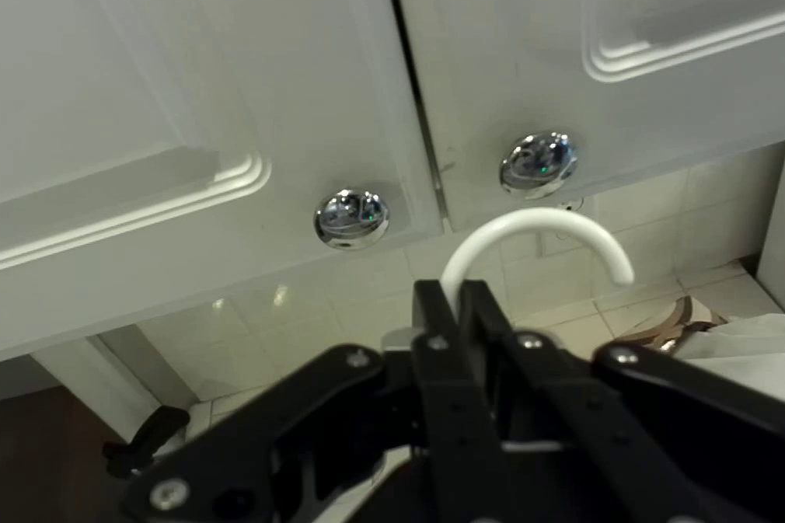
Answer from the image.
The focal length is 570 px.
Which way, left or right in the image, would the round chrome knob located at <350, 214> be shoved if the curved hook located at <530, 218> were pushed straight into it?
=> Left.
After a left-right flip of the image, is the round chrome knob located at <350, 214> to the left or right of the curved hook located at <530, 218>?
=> Right.
